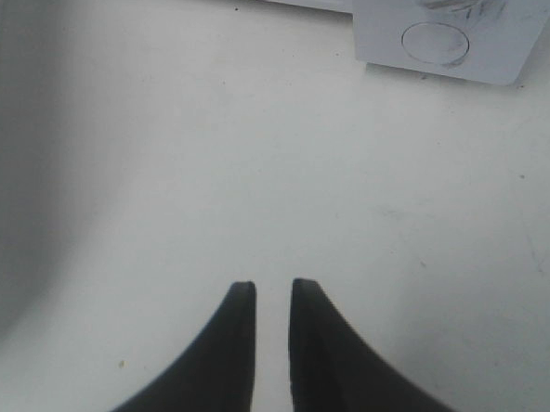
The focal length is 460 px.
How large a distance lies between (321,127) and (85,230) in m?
0.18

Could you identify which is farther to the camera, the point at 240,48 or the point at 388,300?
the point at 240,48

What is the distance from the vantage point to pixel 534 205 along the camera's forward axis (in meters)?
0.27

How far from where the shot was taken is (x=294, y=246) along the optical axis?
289mm

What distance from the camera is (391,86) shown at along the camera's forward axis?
30.9cm

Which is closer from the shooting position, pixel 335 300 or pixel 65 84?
pixel 335 300

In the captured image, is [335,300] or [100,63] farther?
[100,63]

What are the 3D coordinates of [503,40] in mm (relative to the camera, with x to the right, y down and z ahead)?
(117, -85, 240)

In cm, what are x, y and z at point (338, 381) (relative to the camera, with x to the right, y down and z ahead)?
(1.0, 2.8, 7.4)

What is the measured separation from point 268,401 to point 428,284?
0.368ft

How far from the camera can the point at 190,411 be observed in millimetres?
65

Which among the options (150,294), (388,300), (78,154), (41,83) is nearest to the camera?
(388,300)

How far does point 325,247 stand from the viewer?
285 mm

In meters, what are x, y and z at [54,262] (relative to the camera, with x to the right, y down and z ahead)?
(-0.149, 0.038, 0.316)

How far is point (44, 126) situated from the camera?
13.94 inches

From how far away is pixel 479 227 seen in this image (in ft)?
0.89

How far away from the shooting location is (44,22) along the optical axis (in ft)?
1.27

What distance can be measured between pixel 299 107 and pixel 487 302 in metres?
0.17

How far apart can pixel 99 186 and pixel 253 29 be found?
16.1cm

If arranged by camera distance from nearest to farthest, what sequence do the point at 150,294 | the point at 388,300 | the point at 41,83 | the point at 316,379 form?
1. the point at 316,379
2. the point at 388,300
3. the point at 150,294
4. the point at 41,83

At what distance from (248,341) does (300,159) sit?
21.8 cm

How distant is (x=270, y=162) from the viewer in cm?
30.9

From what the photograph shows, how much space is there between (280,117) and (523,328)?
192mm
